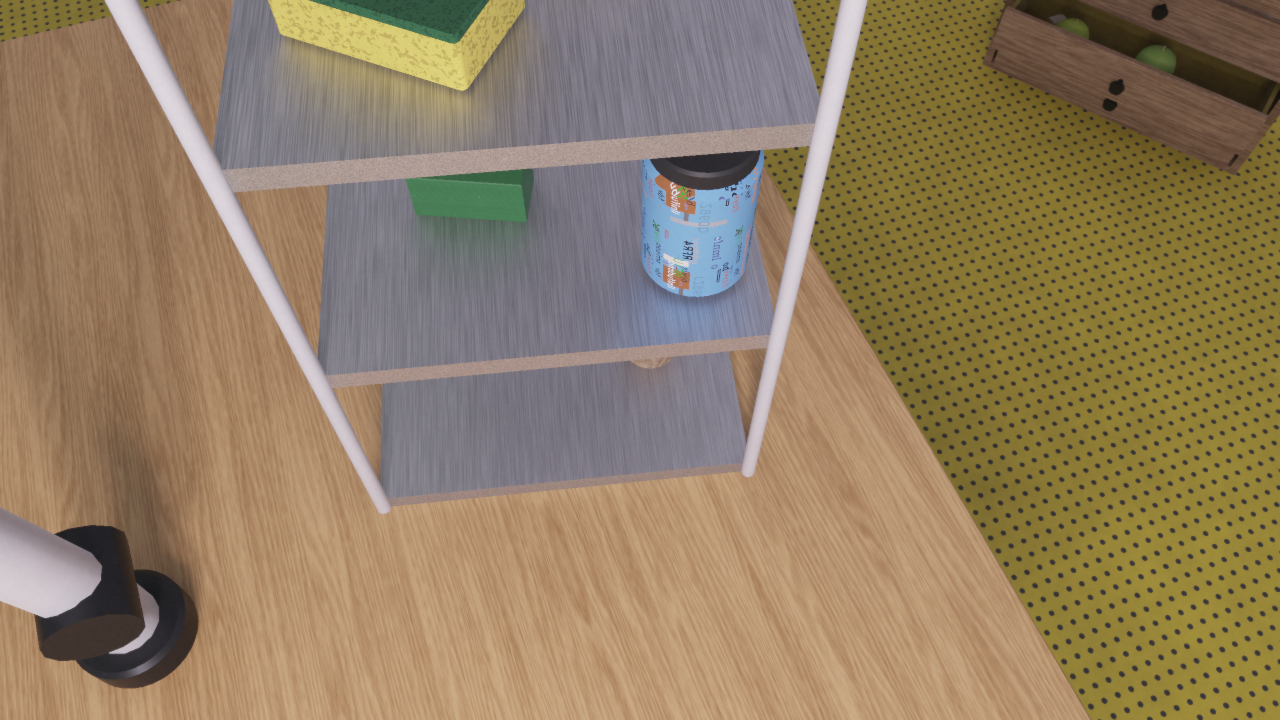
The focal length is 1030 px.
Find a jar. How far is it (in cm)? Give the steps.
Location: (699, 219)
Opposite edges: (641, 223), (753, 223)
Size in pixels = 753 - 641 = 112 px
Real size ~ 7.1 cm
Distance = focal length * real size / size in pixels = 1030 * 7.1 / 112 = 65.3 cm
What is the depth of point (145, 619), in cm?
74.6
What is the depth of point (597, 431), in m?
0.871
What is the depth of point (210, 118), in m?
1.079
